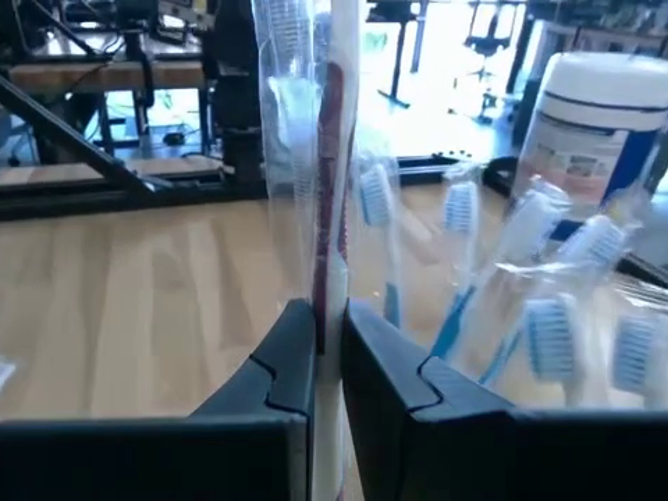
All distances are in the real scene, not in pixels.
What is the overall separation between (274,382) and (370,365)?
19mm

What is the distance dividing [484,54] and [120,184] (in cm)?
432.7

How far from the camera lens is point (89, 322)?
381mm

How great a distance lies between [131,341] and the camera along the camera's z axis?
0.367m

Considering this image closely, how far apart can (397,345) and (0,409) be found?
33.9cm

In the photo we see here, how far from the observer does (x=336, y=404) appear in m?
0.103

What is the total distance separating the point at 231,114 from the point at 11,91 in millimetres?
243

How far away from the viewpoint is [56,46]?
1489mm

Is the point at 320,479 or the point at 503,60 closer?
the point at 320,479

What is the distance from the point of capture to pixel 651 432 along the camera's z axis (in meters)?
0.038

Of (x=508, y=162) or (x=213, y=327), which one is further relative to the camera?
(x=508, y=162)

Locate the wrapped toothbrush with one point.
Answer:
[315, 167]

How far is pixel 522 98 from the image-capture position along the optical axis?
11.485ft

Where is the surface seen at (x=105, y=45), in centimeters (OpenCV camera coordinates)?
(-79.0, -70.9, 148.2)

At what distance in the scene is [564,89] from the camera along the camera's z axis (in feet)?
1.413

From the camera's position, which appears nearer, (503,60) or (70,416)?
(70,416)

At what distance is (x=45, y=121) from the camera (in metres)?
0.485

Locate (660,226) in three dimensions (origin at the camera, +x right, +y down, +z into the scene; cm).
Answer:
(174.4, -13.2, 259.2)
